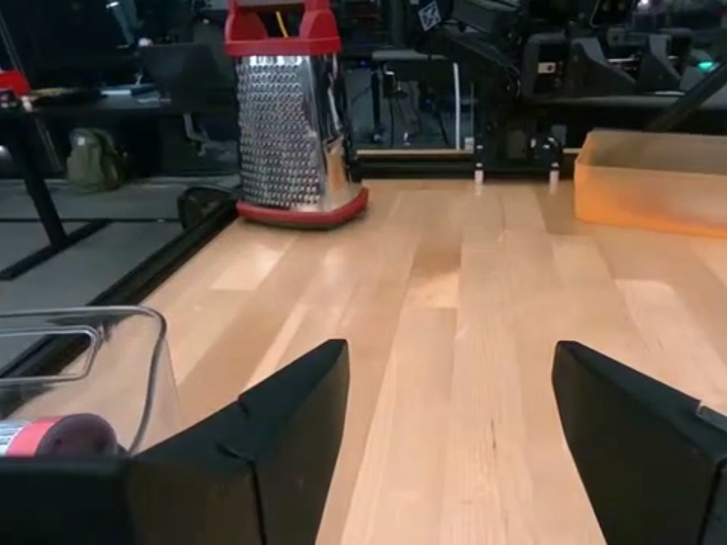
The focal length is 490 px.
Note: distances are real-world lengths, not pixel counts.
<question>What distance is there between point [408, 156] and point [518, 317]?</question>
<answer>0.459 m</answer>
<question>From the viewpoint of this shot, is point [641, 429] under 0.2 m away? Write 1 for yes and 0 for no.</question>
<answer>1</answer>
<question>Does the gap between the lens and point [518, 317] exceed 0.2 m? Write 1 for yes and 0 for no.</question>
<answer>1</answer>
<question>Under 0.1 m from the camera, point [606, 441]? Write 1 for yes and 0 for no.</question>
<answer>1</answer>
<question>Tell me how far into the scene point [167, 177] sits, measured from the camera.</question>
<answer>3.697 m</answer>
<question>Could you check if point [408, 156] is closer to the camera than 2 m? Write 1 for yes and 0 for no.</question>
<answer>1</answer>
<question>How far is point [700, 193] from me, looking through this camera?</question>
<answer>0.486 m</answer>
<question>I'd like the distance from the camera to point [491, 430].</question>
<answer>0.292 m</answer>
